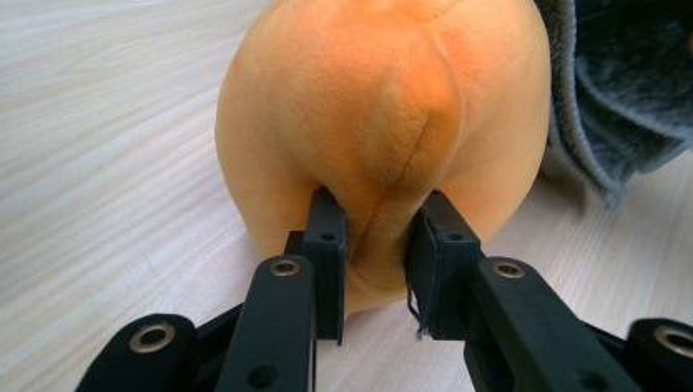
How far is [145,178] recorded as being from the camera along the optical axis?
0.18 m

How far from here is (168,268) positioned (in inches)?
5.95

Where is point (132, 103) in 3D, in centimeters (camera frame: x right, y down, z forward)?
(-12.5, -5.4, 20.7)

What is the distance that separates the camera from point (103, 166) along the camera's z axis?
0.582 ft

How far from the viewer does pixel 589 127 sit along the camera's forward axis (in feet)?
0.61

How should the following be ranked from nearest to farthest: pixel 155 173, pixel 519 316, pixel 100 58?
pixel 519 316 < pixel 155 173 < pixel 100 58

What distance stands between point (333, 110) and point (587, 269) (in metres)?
0.17

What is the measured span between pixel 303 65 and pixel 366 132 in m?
0.02

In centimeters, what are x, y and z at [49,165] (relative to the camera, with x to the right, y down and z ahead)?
(-14.5, -1.5, 17.3)

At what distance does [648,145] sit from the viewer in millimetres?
172

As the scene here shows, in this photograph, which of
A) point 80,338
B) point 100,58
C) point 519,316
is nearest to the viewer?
point 519,316

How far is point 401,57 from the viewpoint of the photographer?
7.2cm

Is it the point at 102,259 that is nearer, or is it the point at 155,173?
the point at 102,259

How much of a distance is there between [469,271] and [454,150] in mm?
26

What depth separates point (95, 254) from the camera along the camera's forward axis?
150 mm

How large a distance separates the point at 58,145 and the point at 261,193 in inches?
5.74

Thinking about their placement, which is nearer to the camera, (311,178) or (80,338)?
(311,178)

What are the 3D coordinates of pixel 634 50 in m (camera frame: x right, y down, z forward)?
(0.126, -0.064, 0.157)

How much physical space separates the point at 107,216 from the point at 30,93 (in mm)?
104

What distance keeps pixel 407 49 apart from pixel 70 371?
0.492ft

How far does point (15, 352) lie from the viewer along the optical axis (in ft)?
0.41

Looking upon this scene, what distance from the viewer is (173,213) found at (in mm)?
168

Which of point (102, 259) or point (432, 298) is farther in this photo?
point (102, 259)
